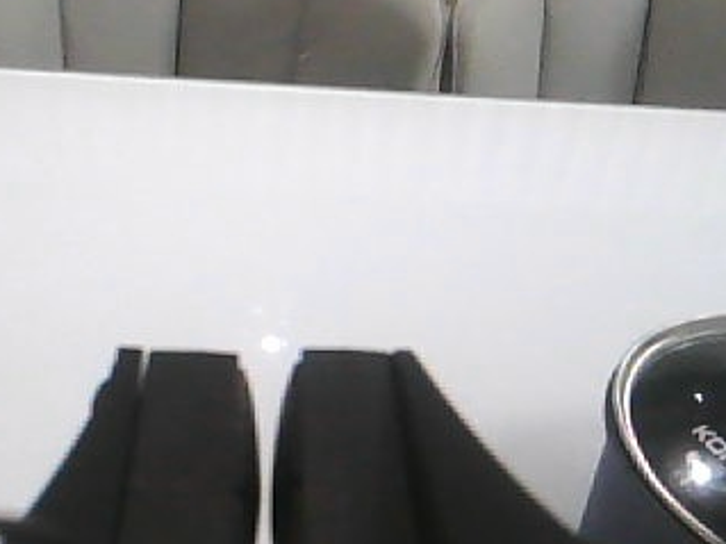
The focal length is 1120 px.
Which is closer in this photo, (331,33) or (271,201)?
(271,201)

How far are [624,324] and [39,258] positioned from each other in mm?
332

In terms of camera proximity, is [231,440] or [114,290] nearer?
[231,440]

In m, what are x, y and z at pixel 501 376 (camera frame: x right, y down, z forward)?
(0.071, 0.053, 0.596)

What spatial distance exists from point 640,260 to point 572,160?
0.13 m

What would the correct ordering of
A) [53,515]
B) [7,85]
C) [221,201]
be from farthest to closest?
[7,85], [221,201], [53,515]

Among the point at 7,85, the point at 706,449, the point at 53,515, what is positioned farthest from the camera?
the point at 7,85

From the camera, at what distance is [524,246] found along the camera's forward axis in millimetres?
715

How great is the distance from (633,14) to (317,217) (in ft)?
2.02

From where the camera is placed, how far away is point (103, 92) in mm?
819

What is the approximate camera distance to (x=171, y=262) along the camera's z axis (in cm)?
64.2

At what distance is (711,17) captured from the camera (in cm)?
118.3

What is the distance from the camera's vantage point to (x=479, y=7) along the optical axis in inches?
41.69

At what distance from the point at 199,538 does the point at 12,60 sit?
96.0cm

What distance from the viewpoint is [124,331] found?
1.904 feet

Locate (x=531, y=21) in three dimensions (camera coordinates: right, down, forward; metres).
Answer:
(0.168, -0.251, 1.126)

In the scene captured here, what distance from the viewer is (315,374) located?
0.380 feet

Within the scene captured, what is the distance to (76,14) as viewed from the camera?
40.45 inches

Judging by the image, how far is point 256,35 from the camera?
3.571ft

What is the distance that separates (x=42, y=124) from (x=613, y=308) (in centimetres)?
39.8

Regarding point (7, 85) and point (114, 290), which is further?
point (7, 85)

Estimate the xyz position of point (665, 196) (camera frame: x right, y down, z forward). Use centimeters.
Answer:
(20.8, -5.3, 79.9)

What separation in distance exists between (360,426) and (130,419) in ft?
0.07
